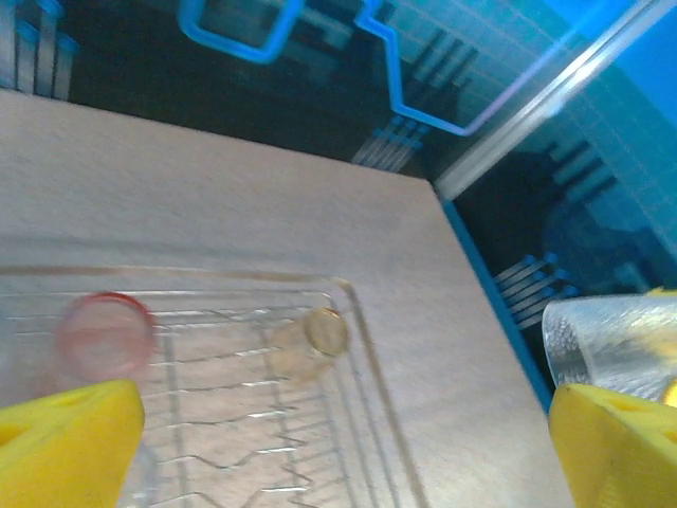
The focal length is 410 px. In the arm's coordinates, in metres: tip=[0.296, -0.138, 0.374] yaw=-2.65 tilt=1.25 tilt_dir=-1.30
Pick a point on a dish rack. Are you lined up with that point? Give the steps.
Dish rack: pixel (238, 436)
Spot straight below the gripper: below the image
Error right in the image ≈ 0.110 m
Error up in the image ≈ 0.100 m
Image right, in the arm's axes = (cos(yaw), sin(yaw)) = (cos(-2.65), sin(-2.65)) = (-0.882, -0.472)
Image up, in the arm's axes = (-sin(yaw), cos(yaw)) = (0.472, -0.882)
Move = error right × image right + error up × image up = 0.110 × (-0.882, -0.472) + 0.100 × (0.472, -0.882) = (-0.050, -0.140) m
Goal = tip + move = (0.296, -0.138) + (-0.050, -0.140) = (0.246, -0.278) m
Length of the move = √((-0.050)² + (-0.140)²) = 0.149 m
Lined up (within 0.02 m)? 0.149 ≥ 0.02, so no
